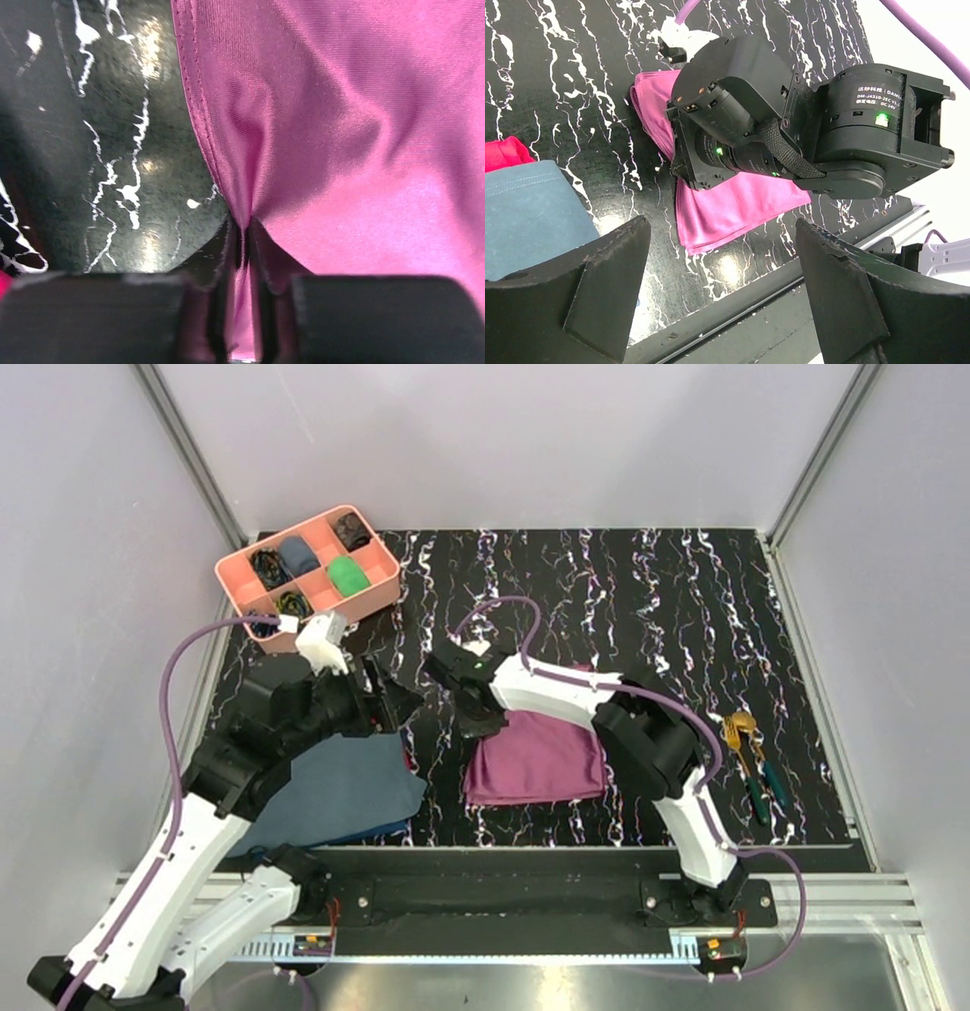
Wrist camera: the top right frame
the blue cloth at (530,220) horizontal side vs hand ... Left.
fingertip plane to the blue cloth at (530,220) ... 6.3 centimetres.
